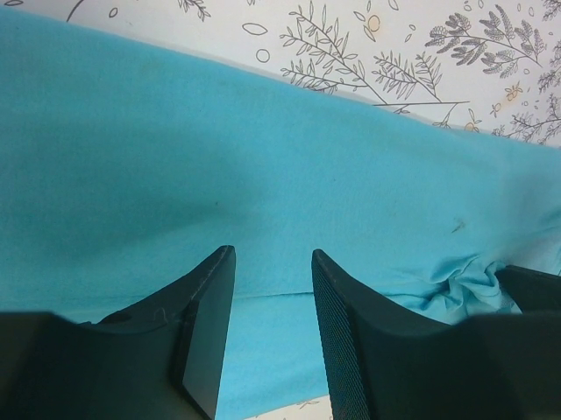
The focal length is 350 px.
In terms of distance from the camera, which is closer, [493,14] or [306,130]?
[306,130]

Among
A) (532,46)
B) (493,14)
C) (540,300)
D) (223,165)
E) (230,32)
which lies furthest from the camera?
(540,300)

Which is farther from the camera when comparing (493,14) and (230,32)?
(493,14)

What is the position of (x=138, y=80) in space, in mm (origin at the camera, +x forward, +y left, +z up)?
(135, 54, 53)

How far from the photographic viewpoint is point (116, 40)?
0.127m

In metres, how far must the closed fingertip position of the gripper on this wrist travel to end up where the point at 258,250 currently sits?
0.044

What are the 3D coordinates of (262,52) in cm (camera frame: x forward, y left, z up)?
(15.2, 0.5, 7.1)

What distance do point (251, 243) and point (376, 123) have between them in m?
0.097

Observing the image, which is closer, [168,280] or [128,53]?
[128,53]

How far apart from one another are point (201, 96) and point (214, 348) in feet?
0.337

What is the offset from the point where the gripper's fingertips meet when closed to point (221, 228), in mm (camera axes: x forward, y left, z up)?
(28, 26, 10)

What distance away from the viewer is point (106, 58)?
0.128 meters

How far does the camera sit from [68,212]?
144 millimetres

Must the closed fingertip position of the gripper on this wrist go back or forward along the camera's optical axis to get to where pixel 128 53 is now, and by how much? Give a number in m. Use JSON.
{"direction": "back", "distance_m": 0.019}

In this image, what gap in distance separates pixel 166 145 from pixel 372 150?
0.378 feet

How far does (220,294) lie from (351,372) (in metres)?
0.054

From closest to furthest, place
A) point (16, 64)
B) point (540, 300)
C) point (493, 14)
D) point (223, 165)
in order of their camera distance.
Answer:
point (16, 64) → point (223, 165) → point (493, 14) → point (540, 300)

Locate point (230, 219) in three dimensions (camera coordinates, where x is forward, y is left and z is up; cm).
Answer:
(17.8, 2.2, -0.3)

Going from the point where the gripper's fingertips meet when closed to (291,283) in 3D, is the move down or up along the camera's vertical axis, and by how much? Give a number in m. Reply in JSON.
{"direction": "down", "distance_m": 0.026}

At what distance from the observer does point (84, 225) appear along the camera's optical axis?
0.148m

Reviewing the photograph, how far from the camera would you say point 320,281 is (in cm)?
11.2

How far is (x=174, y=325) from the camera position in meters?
0.066

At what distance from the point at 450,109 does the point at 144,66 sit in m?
0.182

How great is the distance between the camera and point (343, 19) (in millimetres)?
162

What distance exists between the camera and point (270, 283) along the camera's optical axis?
0.677ft

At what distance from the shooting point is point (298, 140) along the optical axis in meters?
0.176

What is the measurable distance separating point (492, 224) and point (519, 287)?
0.170 ft
